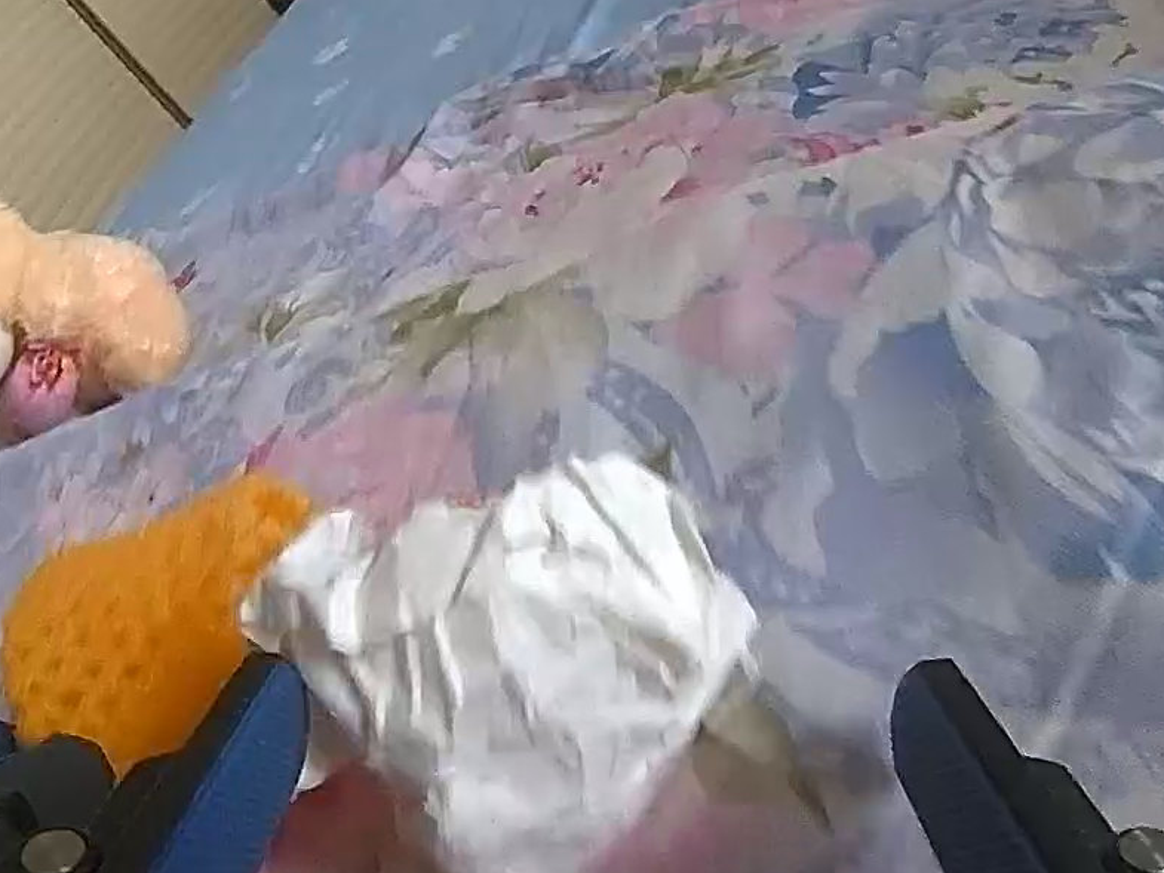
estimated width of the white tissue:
5.5 centimetres
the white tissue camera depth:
10.9 centimetres
